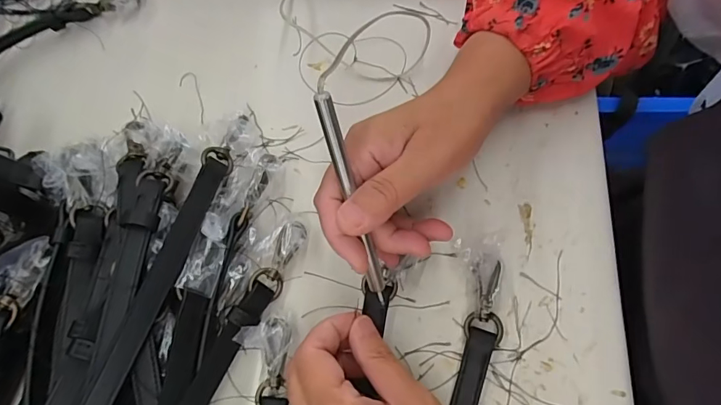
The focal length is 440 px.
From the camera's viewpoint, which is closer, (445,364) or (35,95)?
(445,364)

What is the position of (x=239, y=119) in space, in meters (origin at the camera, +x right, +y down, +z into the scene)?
(-0.089, -0.061, 0.324)

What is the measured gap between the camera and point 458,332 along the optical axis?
0.284 metres

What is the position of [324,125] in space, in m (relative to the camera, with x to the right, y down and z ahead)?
(-0.018, -0.039, 0.224)

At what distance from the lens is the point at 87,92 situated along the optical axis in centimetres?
35.7

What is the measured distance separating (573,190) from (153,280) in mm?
279

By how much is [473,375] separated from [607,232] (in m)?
0.129

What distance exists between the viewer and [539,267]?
0.958ft

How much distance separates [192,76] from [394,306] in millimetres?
241

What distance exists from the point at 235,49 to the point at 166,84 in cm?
6.3

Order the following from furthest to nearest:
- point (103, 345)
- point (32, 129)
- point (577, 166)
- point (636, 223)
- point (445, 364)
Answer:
point (636, 223)
point (32, 129)
point (577, 166)
point (445, 364)
point (103, 345)

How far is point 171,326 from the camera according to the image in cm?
26.5

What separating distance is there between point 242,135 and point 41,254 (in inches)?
5.86

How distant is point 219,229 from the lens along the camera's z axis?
28.7 cm

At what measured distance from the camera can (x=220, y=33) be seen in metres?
0.363

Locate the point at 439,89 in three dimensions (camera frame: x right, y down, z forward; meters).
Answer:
(0.047, -0.068, 0.265)

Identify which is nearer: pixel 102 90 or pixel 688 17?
pixel 688 17

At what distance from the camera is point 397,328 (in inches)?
11.35

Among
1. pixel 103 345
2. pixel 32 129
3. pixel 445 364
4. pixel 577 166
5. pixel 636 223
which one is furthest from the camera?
pixel 636 223

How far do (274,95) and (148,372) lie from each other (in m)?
0.212

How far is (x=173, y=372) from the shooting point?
0.259 metres

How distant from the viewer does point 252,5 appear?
1.200 feet

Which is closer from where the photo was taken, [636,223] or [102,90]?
[102,90]
